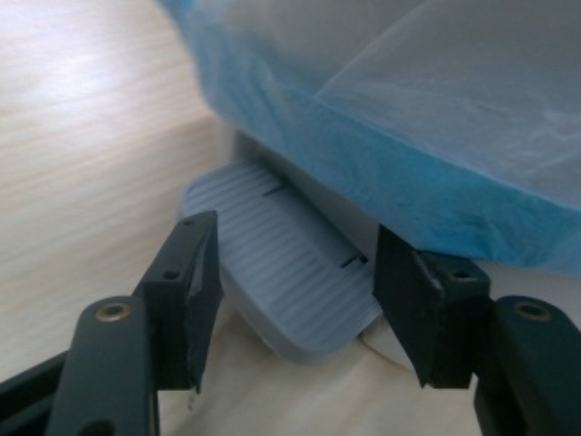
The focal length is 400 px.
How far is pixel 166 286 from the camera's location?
0.071 metres

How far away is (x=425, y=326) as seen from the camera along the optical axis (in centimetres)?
7.9

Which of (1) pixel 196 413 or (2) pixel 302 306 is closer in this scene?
(2) pixel 302 306

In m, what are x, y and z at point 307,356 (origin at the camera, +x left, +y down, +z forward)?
(-0.004, 0.033, 0.094)

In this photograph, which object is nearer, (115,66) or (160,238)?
(160,238)

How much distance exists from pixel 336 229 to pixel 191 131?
0.324 feet

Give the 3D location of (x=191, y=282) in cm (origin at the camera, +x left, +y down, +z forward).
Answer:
(1.9, 1.3, 7.6)

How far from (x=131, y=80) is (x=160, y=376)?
0.170 metres

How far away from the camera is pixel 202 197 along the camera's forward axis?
0.123 metres

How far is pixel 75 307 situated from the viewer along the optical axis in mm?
127

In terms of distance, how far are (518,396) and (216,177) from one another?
0.336 feet

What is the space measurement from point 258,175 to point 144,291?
78mm

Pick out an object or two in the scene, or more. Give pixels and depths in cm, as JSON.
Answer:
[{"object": "ribbed grey foot pedal", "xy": [285, 273], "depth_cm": 10.7}]

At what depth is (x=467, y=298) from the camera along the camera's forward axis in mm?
74

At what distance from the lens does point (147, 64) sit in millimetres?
208

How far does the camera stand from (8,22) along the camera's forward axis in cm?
19.5

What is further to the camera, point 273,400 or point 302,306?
point 273,400

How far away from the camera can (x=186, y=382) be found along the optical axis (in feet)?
0.241
